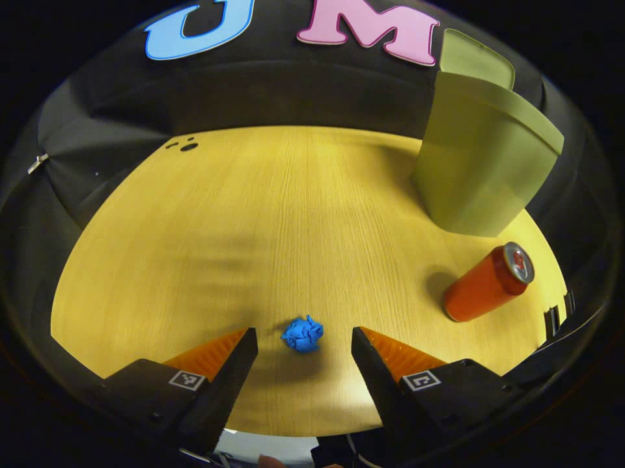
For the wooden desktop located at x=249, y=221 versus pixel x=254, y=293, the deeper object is the wooden desktop located at x=249, y=221.
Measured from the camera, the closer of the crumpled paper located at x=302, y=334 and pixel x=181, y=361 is pixel x=181, y=361.
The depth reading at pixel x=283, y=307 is 19 cm.
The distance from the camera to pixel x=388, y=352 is 10 cm.
